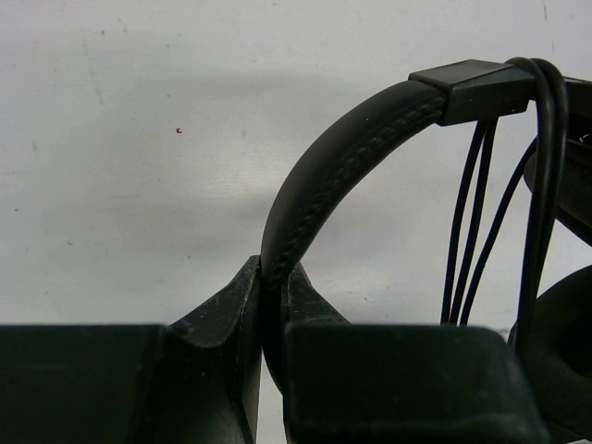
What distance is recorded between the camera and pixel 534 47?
376 millimetres

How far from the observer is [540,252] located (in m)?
0.112

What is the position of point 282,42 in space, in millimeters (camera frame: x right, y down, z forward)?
(-6, -164, 324)

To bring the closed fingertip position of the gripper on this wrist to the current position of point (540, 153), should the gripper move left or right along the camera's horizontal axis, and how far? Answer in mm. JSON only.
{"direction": "right", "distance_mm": 77}

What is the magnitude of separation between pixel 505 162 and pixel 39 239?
438 millimetres

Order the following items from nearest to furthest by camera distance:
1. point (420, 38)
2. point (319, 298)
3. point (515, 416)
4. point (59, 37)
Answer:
point (515, 416), point (319, 298), point (59, 37), point (420, 38)

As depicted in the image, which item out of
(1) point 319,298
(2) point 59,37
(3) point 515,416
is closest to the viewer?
(3) point 515,416

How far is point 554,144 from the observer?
10.0 centimetres

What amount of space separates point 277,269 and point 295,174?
0.095ft

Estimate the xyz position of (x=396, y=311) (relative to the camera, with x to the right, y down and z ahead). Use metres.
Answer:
(0.103, 0.083, 0.349)

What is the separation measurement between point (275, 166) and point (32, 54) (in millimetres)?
212

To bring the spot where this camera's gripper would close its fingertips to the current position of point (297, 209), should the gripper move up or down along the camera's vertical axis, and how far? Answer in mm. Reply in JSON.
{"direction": "up", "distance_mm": 21}

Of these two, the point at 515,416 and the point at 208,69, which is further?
the point at 208,69

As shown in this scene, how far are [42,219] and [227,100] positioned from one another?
7.08 inches

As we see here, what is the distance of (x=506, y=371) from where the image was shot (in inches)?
1.21

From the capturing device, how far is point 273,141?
0.324 m

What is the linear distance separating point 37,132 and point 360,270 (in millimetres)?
297

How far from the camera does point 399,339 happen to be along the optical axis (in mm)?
32

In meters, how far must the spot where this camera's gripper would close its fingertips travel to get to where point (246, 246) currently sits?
0.174

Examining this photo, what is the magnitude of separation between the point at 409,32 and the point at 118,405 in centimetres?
39.8

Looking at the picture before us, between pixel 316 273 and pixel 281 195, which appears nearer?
pixel 281 195

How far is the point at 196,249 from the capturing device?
1.024ft

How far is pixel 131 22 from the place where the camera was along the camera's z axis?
0.980ft

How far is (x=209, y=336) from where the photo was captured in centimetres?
7.0

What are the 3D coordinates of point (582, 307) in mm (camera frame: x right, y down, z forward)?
(129, 36, 158)

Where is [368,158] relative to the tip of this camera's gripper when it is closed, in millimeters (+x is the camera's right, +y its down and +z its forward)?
(26, -34, -53)
